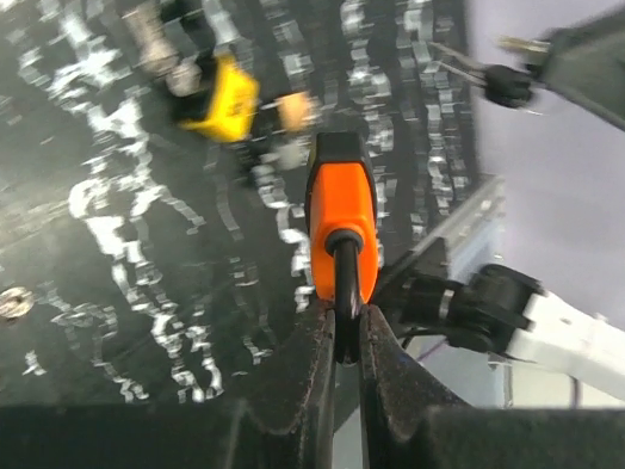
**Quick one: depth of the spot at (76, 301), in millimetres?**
About 314 millimetres from the camera.

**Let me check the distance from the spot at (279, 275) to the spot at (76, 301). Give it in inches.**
About 6.7 inches apart.

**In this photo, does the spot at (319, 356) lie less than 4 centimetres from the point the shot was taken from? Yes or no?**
No

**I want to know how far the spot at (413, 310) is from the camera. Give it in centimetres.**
57.1 centimetres.

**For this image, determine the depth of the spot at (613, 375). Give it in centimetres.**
Maybe 45.6 centimetres.

